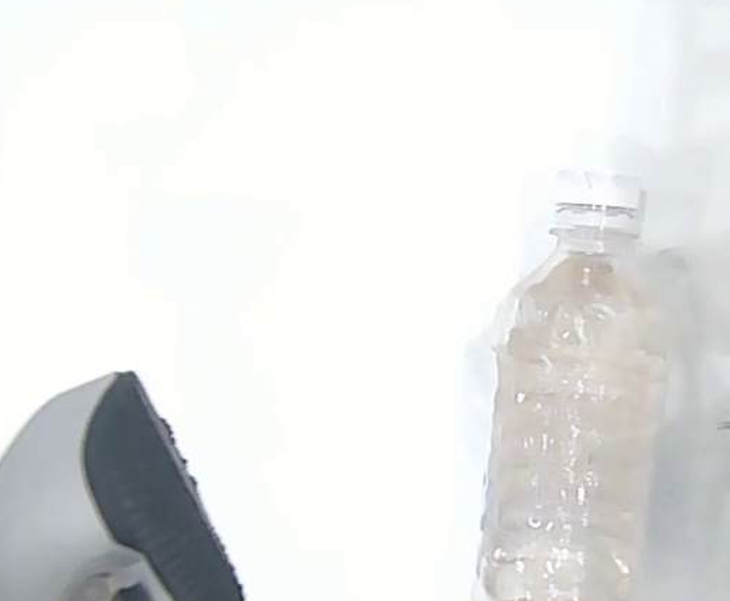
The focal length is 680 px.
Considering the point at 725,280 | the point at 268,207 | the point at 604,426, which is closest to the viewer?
the point at 604,426

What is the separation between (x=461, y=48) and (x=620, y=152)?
7.2cm

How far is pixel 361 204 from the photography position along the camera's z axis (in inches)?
11.31

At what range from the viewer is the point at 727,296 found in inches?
9.92

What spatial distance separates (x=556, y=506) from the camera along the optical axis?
0.725 ft

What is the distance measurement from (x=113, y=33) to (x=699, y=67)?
0.231 meters

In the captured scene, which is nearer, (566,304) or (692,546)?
(566,304)

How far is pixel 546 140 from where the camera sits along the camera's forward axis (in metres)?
0.265

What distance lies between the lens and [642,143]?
25.5 cm

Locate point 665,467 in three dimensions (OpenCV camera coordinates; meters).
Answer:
(0.127, 0.070, 0.265)

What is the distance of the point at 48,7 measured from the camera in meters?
0.312

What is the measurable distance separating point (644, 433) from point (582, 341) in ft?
0.140

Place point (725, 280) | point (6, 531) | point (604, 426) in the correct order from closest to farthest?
point (6, 531), point (604, 426), point (725, 280)

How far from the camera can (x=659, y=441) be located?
0.868 feet

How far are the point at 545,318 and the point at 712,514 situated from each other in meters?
0.131

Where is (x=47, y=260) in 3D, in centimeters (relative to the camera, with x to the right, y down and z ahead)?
(-13.7, -1.6, 32.8)

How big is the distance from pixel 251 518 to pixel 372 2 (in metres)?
0.226

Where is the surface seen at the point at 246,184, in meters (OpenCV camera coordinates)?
(-0.047, -0.047, 0.299)

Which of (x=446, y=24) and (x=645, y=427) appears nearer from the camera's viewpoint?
(x=645, y=427)

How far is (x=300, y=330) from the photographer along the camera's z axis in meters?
0.301

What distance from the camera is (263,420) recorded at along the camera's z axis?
311mm

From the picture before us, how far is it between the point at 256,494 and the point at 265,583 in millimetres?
46

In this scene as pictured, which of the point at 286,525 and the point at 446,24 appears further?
the point at 286,525
